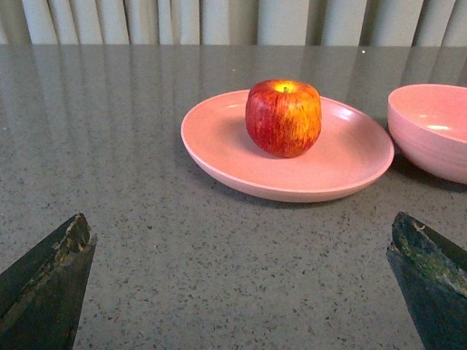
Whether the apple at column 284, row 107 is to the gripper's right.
yes
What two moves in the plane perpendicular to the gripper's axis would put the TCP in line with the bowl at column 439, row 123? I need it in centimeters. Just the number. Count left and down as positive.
-24.2, 10.3
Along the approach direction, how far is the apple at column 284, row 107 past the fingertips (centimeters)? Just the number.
20.1
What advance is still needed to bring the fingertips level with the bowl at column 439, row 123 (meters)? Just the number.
0.260
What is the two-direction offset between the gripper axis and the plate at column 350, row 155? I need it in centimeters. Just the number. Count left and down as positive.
-13.2, 11.4
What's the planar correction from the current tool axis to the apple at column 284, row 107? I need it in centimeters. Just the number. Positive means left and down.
-6.0, 5.8
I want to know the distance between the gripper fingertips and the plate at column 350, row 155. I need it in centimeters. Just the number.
27.6
